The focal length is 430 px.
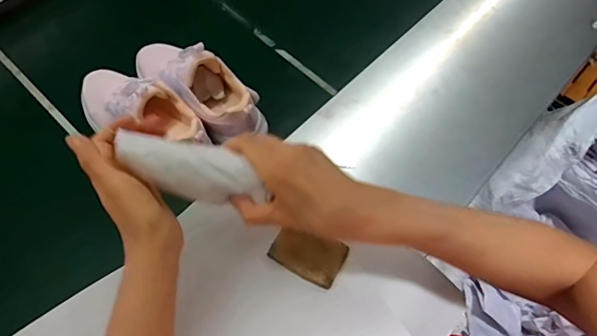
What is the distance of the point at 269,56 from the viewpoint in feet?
2.266

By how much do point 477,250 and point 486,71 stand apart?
1.256ft

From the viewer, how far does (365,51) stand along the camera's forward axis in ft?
2.522

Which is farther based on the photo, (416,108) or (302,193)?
(416,108)

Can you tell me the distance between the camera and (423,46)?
0.686m

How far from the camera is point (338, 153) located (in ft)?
1.938

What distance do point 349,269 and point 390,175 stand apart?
0.187 meters

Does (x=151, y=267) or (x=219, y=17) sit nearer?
(x=151, y=267)

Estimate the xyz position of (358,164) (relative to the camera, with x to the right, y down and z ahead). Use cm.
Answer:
(8.1, -0.5, 58.3)

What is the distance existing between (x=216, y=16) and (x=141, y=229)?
49.0cm

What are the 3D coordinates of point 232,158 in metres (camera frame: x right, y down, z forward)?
(-0.056, -0.008, 0.367)

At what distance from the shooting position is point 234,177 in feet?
1.192

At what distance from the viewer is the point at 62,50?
67.7cm

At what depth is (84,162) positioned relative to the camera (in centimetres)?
34.8

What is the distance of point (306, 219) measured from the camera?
0.347 meters

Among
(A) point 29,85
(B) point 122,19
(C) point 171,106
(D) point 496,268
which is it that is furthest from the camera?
(B) point 122,19

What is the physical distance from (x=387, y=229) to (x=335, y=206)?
0.155ft

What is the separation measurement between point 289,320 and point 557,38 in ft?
2.031

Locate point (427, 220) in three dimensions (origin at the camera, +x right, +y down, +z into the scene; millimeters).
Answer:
(106, 43, 357)

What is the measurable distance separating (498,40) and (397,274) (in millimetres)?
438

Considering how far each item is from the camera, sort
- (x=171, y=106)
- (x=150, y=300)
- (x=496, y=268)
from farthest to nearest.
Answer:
(x=171, y=106) → (x=496, y=268) → (x=150, y=300)

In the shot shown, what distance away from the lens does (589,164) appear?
73.4 centimetres
